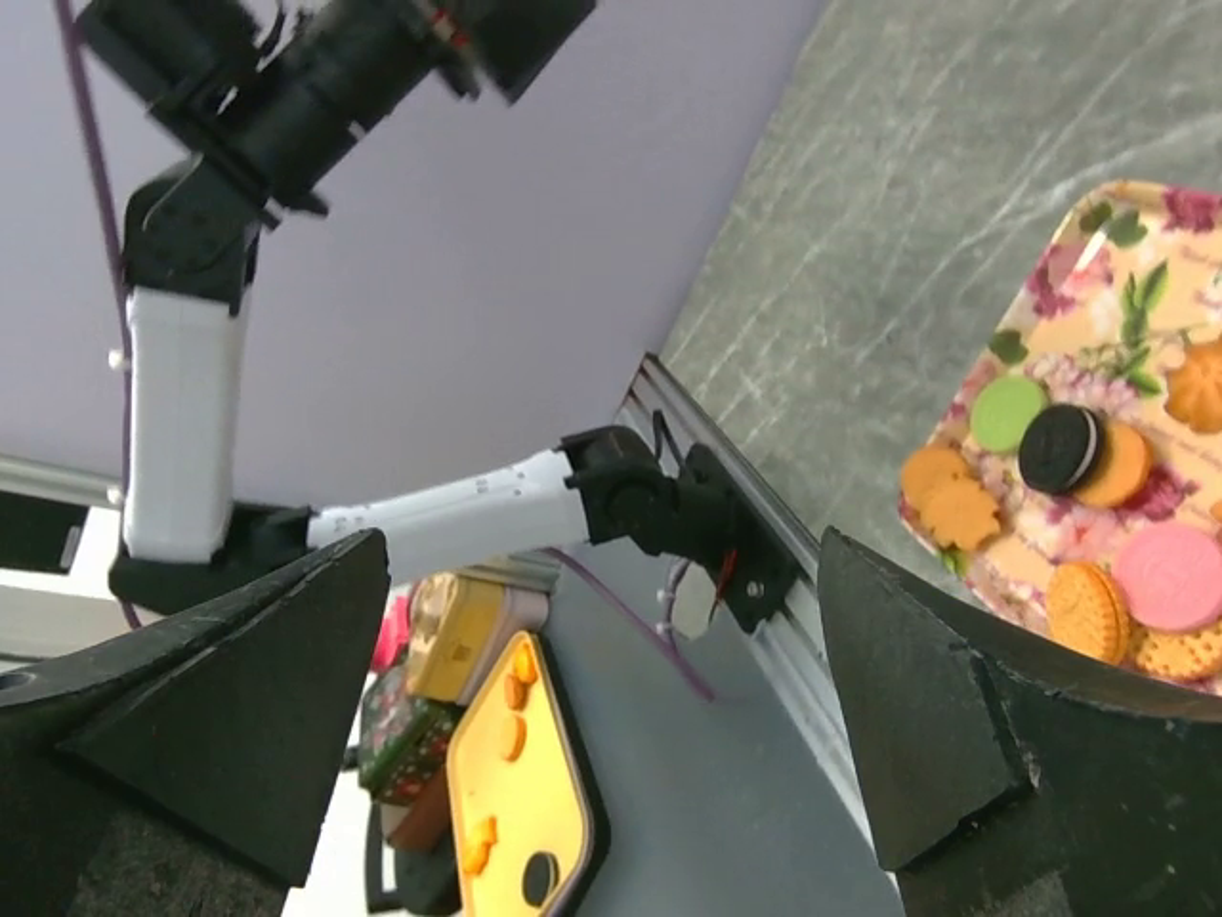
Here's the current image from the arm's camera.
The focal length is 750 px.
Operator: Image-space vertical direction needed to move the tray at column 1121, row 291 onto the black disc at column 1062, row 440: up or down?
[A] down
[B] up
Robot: [A]
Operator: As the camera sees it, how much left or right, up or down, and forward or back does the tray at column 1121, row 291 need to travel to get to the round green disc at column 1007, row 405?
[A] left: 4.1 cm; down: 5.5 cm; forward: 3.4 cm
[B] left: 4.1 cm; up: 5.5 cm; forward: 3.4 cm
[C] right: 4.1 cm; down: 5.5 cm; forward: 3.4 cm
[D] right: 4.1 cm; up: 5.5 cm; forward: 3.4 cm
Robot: [A]
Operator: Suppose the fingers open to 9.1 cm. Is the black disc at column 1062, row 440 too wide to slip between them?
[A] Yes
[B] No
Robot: [B]
